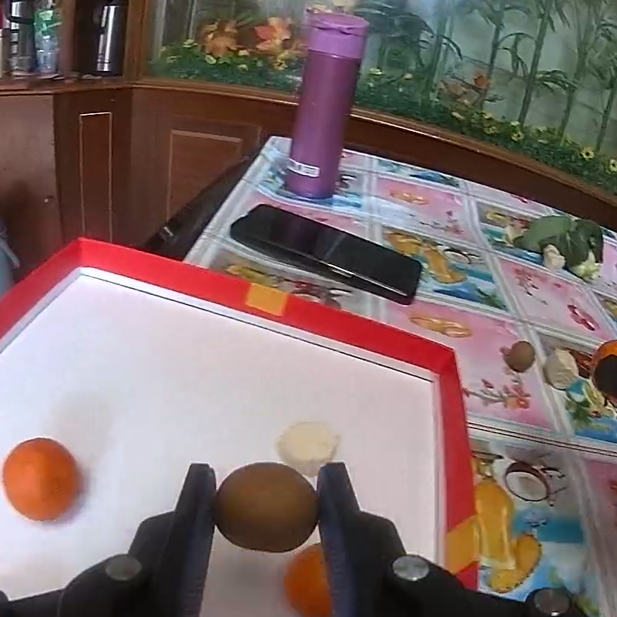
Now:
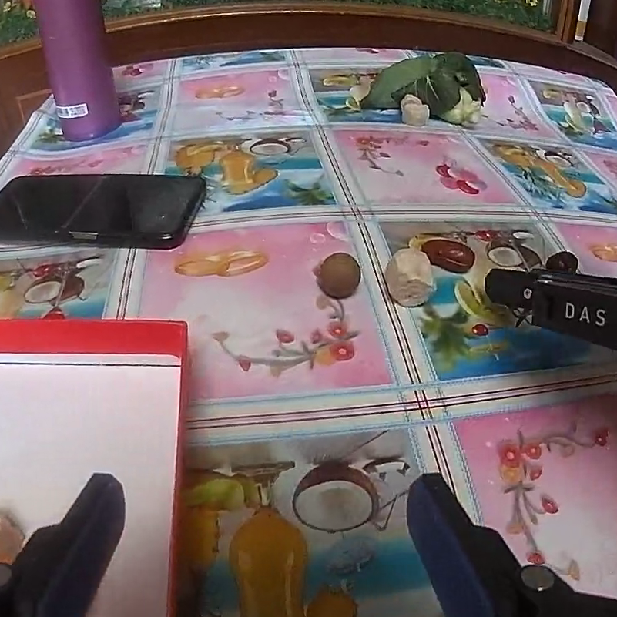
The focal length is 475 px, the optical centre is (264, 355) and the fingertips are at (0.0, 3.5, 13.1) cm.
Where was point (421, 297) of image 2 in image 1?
[566, 384]
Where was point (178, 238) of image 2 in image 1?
[410, 298]
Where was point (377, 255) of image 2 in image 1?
[537, 352]
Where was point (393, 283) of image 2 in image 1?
[552, 370]
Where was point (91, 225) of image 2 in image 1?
[346, 266]
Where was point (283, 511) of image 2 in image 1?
[499, 482]
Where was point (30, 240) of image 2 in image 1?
[286, 258]
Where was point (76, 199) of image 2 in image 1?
[327, 242]
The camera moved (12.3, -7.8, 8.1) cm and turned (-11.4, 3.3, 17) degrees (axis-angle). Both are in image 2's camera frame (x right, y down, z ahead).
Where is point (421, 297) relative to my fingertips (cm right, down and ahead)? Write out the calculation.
Same point in image 1: (566, 384)
Lens distortion: too large to triangulate
Estimated depth ≈ 24.2 cm
Right of the camera ≈ 8.4 cm
Down from the camera ≈ -3.1 cm
Offset = (right, down, depth) − fingertips = (8.4, -3.1, 24.2) − (0.0, 3.5, 13.1) = (8.4, -6.6, 11.1) cm
Between the fingers? no
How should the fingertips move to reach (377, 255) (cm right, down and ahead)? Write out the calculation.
Same point in image 1: (537, 352)
Lens distortion: too large to triangulate
Estimated depth ≈ 27.6 cm
Right of the camera ≈ 6.8 cm
Down from the camera ≈ -6.1 cm
Offset = (right, down, depth) − fingertips = (6.8, -6.1, 27.6) − (0.0, 3.5, 13.1) = (6.8, -9.6, 14.5) cm
Between the fingers? no
